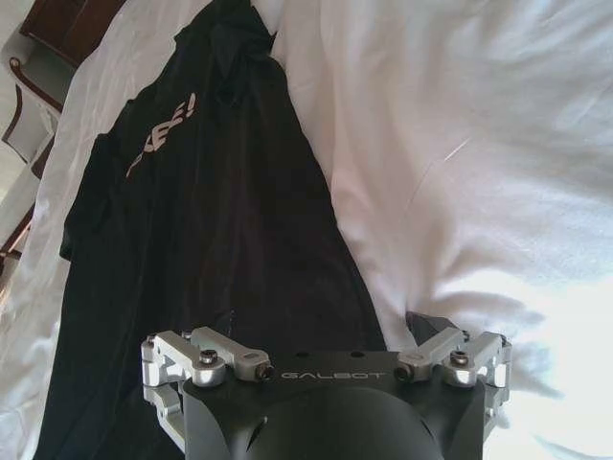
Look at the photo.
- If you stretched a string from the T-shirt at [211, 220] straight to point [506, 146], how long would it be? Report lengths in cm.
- 28.0 cm
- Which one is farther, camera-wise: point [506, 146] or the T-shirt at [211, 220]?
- The T-shirt at [211, 220]
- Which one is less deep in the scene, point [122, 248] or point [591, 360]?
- Point [591, 360]
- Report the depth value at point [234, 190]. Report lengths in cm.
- 37.8 cm
